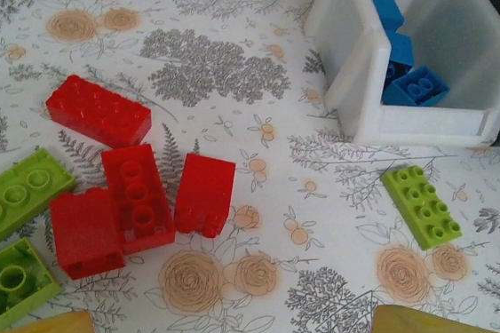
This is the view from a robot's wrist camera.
Scanning the image like a line of English text, which would you come to first, the lime green lego @ <424, 212> or the red lego @ <85, 107>?
the red lego
If you kept only the pixel columns with index above width / 2, would the red lego @ <85, 107> still be visible?
no
If y coordinates were measured upward from the bottom edge of the photo, which of the lime green lego @ <424, 212> or the blue lego @ <419, 88> would have the smaller y?
the lime green lego
To crop the blue lego @ <419, 88> out of the photo while keeping the lime green lego @ <424, 212>, which edge should you trim from: top or bottom?
top
